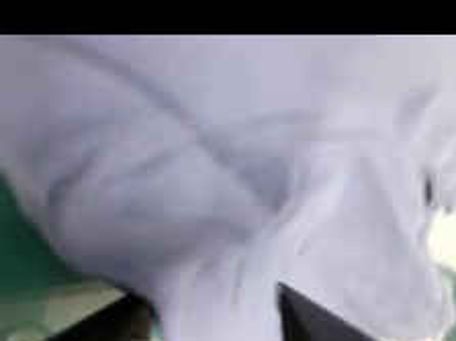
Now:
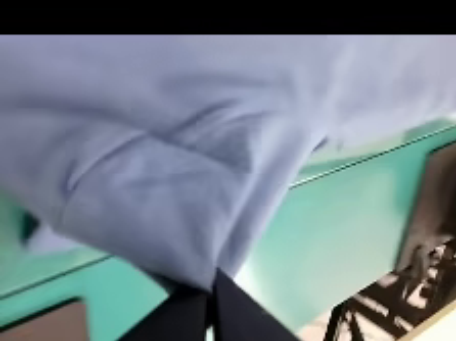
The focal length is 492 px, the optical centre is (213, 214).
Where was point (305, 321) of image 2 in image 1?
out of view
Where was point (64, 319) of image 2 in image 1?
out of view
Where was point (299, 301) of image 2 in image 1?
out of view
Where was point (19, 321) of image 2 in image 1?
out of view
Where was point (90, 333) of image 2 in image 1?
out of view
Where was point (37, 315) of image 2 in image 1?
out of view
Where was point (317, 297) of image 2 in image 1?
out of view
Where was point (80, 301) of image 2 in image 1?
out of view
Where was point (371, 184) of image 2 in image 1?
out of view
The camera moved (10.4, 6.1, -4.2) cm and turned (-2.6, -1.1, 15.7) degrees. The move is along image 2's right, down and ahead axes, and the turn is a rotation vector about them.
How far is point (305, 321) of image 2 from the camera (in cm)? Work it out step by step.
In image 1: out of view, so can't triangulate
Estimated depth ≈ 50.5 cm
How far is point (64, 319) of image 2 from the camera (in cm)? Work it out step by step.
In image 1: out of view, so can't triangulate
Estimated depth ≈ 31.1 cm
